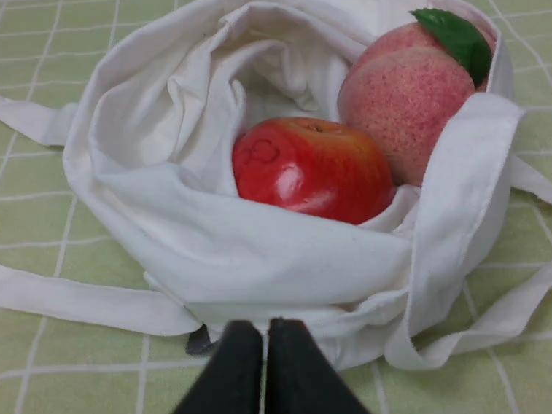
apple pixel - (313, 170)
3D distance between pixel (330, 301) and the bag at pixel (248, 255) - 33 millimeters.
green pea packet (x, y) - Not in frame.
